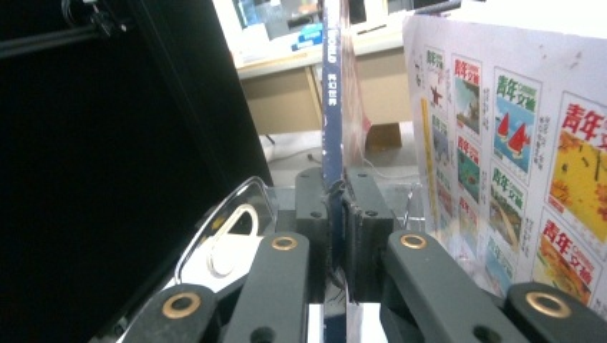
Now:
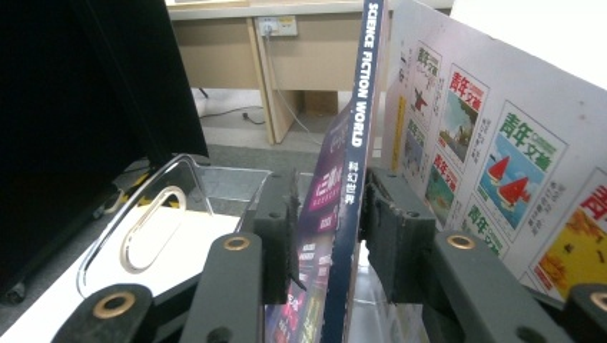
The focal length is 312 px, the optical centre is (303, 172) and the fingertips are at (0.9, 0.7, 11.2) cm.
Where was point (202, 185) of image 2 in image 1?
[274, 208]
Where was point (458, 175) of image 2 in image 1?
[478, 147]
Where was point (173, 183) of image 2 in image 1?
[246, 203]
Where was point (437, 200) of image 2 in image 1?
[468, 179]
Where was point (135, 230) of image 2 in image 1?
[217, 240]
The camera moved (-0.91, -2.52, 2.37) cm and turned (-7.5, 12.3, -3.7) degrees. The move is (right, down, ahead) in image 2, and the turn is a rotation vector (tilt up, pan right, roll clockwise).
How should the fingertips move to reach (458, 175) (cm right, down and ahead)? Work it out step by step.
Same point in image 1: (478, 147)
Lens distortion: small
Without the rotation = (478, 147) rotated by (7.5, -12.3, 3.7) degrees = (403, 118)
Disparity in y = 118 − 175 = -57 px
Pixels from centre = 118 − 172 = -54 px
Depth = (focal length × move down − pixels from centre × move ahead) ÷ disparity = (312 × (-2.52) − (-54) × 2.37) ÷ (-57) = (-786.24 − (-127.98)) ÷ (-57) = -658.26 ÷ (-57) = 11.5 cm
Right of the camera = (x − centre x) × depth ÷ focal length = (458 − 303) × 11.5 ÷ 312 = 5.7 cm
Down from the camera = (y − centre y) × depth ÷ focal length = (175 − 172) × 11.5 ÷ 312 = 0.1 cm
From the fingertips = (right, down, depth) − fingertips = (5.7, 0.1, 11.5) − (0.9, 0.7, 11.2) = (4.8, -0.6, 0.3) cm
Between the fingers? maybe
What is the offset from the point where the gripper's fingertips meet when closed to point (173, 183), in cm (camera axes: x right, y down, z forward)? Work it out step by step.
Same point in image 1: (246, 203)
Lens distortion: small
Without the rotation = (246, 203) rotated by (7.5, -12.3, 3.7) degrees = (172, 156)
Disparity in y = 156 − 183 = -27 px
Pixels from centre = 156 − 172 = -16 px
Depth = (focal length × move down − pixels from centre × move ahead) ÷ disparity = (312 × (-2.52) − (-16) × 2.37) ÷ (-27) = (-786.24 − (-37.92)) ÷ (-27) = -748.32 ÷ (-27) = 27.7 cm
Right of the camera = (x − centre x) × depth ÷ focal length = (173 − 303) × 27.7 ÷ 312 = -11.5 cm
Down from the camera = (y − centre y) × depth ÷ focal length = (183 − 172) × 27.7 ÷ 312 = 1.0 cm
From the fingertips = (right, down, depth) − fingertips = (-11.5, 1.0, 27.7) − (0.9, 0.7, 11.2) = (-12.4, 0.3, 16.5) cm
Between the fingers? no
